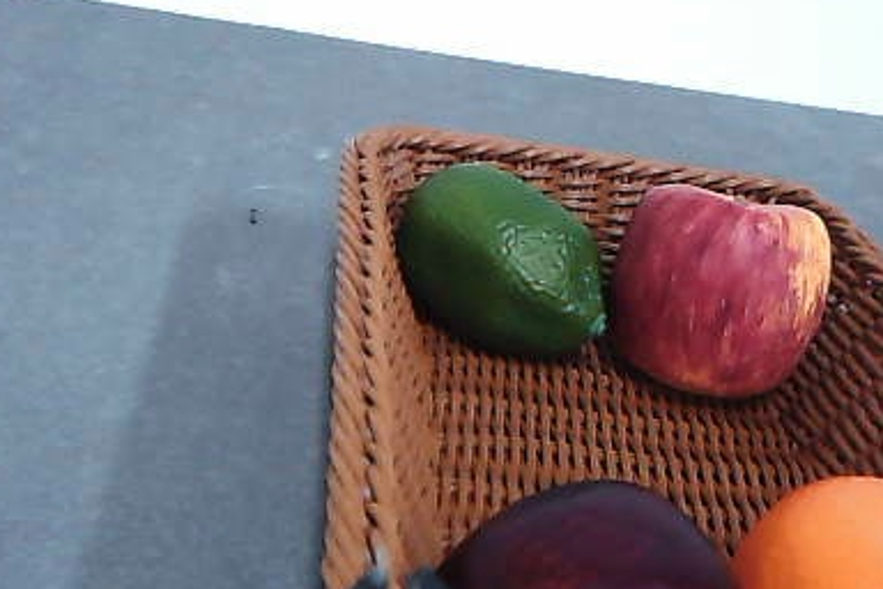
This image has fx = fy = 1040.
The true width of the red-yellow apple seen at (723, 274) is 0.069 meters.
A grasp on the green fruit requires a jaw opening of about 0.057 meters.
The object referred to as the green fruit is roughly 0.083 meters long.
